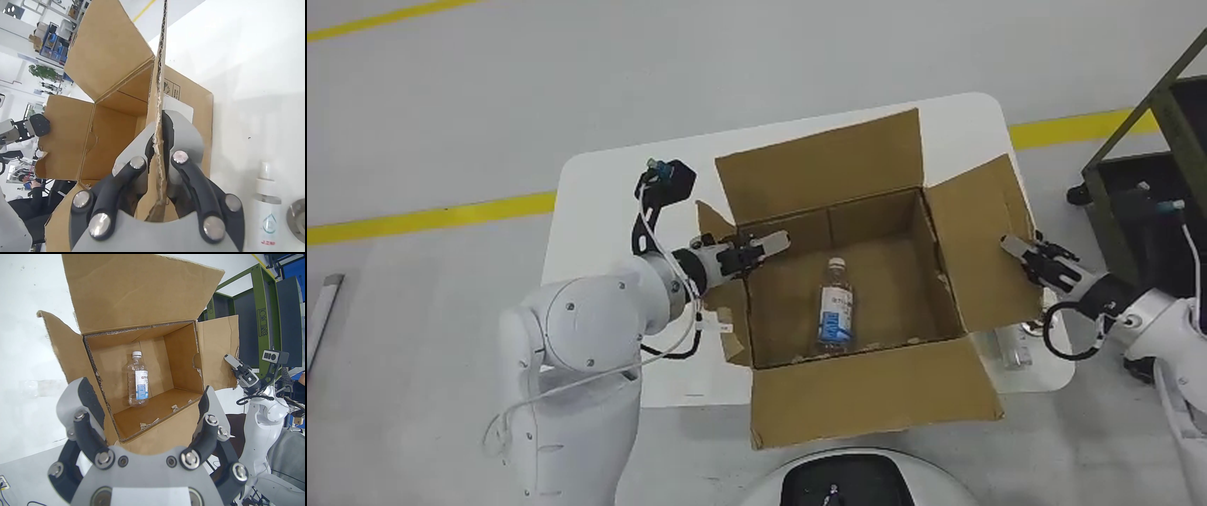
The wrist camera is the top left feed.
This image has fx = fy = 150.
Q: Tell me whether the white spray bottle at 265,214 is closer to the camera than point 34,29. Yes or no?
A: Yes
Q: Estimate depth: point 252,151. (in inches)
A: About 9.2 in
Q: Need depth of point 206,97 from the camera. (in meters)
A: About 0.289 m
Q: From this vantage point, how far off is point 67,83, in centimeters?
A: About 588.6 cm
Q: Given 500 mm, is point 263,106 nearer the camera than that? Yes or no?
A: Yes
